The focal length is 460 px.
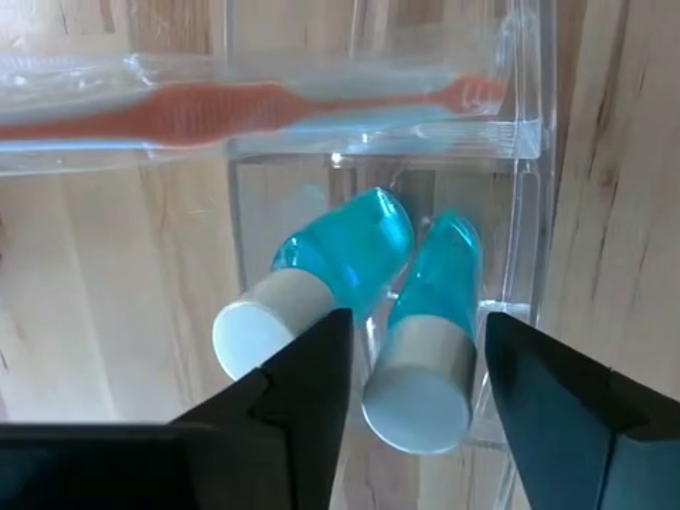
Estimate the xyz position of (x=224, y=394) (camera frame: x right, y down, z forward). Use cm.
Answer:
(-1.7, 2.0, 6.8)

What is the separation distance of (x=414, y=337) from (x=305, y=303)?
26mm

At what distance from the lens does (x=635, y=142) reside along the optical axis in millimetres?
138

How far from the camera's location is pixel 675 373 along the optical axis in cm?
15.8

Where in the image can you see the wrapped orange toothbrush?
[218,109]

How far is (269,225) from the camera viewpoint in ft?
0.638

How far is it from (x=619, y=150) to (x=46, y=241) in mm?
258

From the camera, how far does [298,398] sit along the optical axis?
0.066 meters

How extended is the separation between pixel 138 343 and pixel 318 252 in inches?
6.48

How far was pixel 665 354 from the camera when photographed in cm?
15.7

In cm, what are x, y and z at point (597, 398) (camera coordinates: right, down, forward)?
(3.7, 2.1, 6.2)

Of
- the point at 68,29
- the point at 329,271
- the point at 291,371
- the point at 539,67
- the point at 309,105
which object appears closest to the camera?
the point at 291,371

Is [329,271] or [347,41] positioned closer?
[329,271]

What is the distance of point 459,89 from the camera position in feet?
0.496

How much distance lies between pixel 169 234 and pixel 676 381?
216 mm

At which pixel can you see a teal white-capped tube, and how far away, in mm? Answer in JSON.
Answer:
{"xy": [427, 333], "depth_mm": 93}

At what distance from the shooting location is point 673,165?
0.448 feet

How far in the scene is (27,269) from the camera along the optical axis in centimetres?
25.2

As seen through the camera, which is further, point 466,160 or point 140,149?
point 140,149
